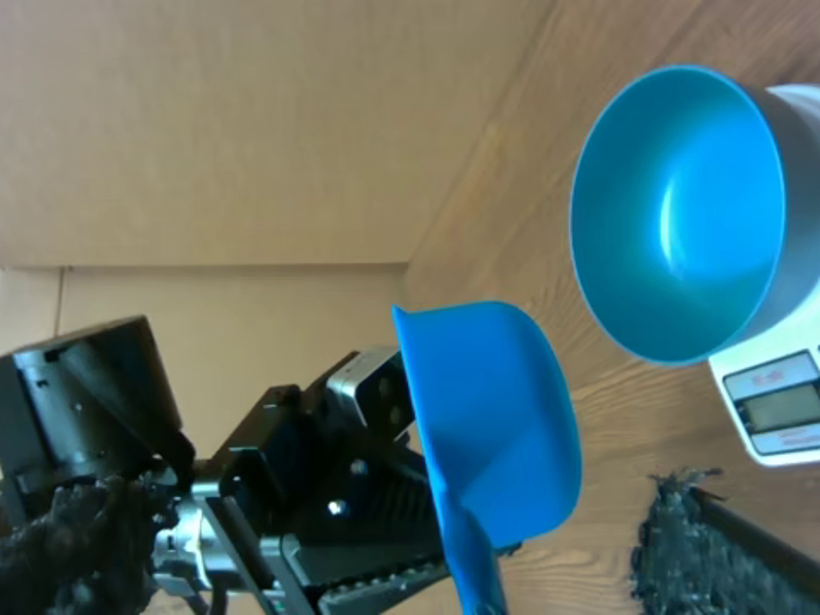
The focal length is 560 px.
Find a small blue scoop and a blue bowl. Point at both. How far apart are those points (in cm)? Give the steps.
Small blue scoop: at (482, 366), depth: about 15.8 cm
Blue bowl: at (706, 190), depth: about 35.8 cm
Gap in the image plane: about 19.7 cm
Depth gap = 35.8 - 15.8 = 20.0 cm
Straight-line distance = sqrt(gap in the image plane^2 + depth gap^2) = sqrt(19.7^2 + 20.0^2) = 28.1 cm
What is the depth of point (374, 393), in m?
0.262
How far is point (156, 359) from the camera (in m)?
0.252
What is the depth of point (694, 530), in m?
0.080
